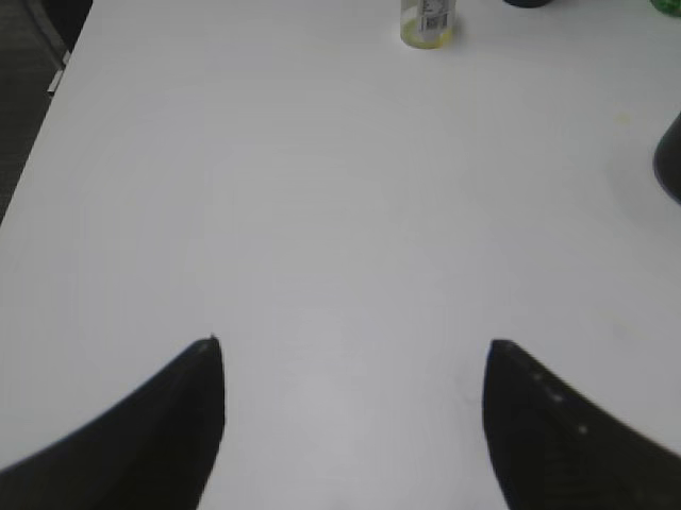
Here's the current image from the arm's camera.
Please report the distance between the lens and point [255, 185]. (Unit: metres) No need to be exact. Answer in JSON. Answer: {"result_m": 0.46}
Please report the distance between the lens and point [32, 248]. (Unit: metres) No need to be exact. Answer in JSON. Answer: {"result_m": 0.44}
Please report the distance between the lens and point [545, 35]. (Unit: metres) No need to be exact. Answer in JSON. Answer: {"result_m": 0.53}
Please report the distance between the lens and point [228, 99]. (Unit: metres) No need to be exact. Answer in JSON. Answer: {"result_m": 0.53}
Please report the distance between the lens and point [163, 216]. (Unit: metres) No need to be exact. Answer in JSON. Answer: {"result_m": 0.45}
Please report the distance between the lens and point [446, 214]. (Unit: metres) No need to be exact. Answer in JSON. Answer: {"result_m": 0.42}
